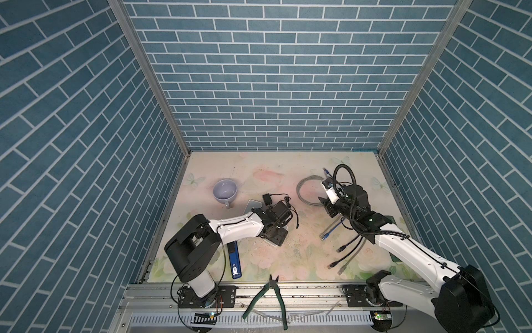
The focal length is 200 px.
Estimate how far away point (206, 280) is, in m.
0.597
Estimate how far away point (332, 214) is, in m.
0.757
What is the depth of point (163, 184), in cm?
103.7
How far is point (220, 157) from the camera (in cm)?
123.1
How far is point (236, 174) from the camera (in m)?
1.135
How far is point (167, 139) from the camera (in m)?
1.071
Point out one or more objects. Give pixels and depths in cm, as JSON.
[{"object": "green handled pliers", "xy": [272, 282], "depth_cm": 78.0}]
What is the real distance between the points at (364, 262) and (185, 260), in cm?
71.2
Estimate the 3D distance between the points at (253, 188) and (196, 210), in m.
0.301
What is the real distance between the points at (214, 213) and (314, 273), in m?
0.513
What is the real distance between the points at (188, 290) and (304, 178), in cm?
71.5
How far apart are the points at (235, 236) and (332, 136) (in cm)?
87.0
